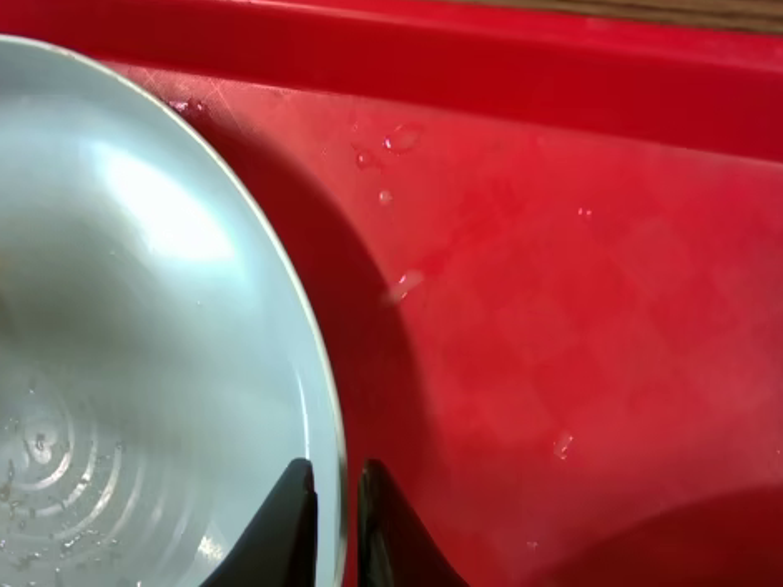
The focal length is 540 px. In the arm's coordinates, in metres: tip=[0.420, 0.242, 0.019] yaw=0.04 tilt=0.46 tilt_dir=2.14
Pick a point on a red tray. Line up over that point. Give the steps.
Red tray: pixel (561, 188)
Spot straight below the gripper: (351, 458)
Gap right in the image ≈ 0.039 m
Gap up in the image ≈ 0.053 m
Image right, in the arm's axes = (cos(yaw), sin(yaw)) = (cos(0.04), sin(0.04)) = (0.999, 0.040)
Image up, in the arm's axes = (-sin(yaw), cos(yaw)) = (-0.040, 0.999)
Move = gap right * image right + gap up * image up = 0.039 * (0.999, 0.040) + 0.053 * (-0.040, 0.999) = (0.037, 0.055) m
New position = tip + move = (0.420, 0.242) + (0.037, 0.055) = (0.457, 0.297) m
Distance to move = sqrt(0.037^2 + 0.055^2) = 0.066 m
Already lined up (within 0.02 m)? 0.066 >= 0.02, so no
